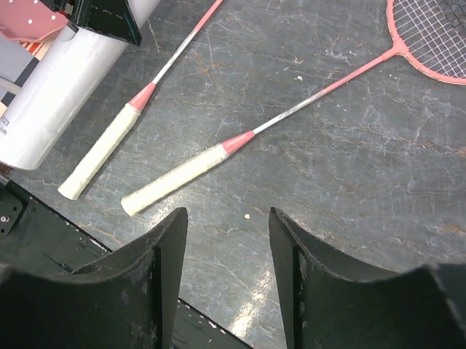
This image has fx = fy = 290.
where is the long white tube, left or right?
Left
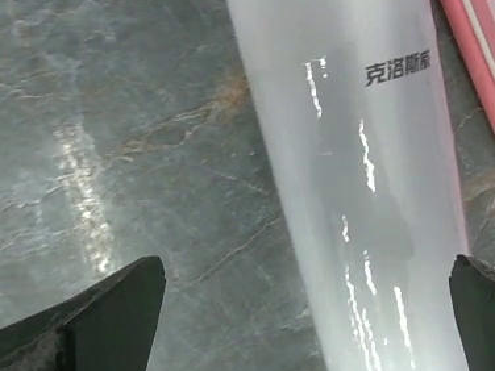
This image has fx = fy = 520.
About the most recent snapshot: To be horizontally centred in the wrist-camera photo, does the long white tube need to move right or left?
Left
